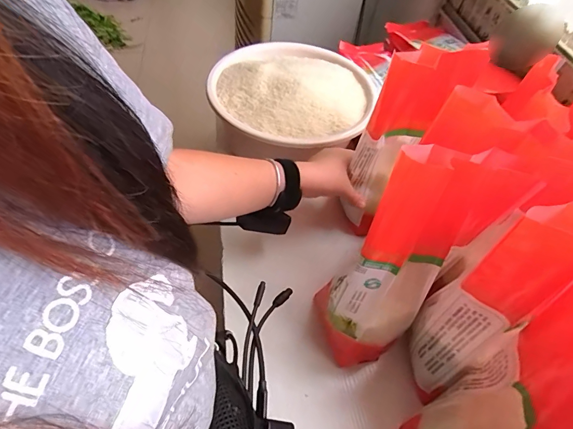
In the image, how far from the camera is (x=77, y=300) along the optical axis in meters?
0.149

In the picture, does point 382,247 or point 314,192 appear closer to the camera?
point 382,247

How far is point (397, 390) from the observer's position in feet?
1.489

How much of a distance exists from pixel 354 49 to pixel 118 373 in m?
0.730

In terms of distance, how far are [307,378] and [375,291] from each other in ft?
0.514

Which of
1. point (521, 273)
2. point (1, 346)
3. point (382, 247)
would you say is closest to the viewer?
point (1, 346)

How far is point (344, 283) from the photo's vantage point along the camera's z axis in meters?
0.382

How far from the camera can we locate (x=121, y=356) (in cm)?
16.2

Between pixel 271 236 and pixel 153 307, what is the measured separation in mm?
392

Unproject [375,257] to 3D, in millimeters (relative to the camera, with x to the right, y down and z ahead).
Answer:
(81, 39, 348)

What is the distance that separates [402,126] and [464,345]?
25.1cm

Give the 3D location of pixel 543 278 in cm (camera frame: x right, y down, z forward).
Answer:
(18.7, 4.7, 28.8)

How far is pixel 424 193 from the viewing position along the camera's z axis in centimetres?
31.0

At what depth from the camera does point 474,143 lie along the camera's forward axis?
33.6 centimetres

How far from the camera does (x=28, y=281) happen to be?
5.29 inches

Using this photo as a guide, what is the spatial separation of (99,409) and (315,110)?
497 millimetres

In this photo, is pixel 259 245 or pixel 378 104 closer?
pixel 378 104

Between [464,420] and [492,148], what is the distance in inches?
9.37

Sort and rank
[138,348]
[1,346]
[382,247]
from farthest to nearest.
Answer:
[382,247] > [138,348] > [1,346]

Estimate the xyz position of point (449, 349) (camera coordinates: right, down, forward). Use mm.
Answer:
(163, 136, 390)

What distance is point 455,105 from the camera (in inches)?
13.61

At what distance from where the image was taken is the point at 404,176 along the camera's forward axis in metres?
0.305

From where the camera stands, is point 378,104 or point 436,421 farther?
point 378,104
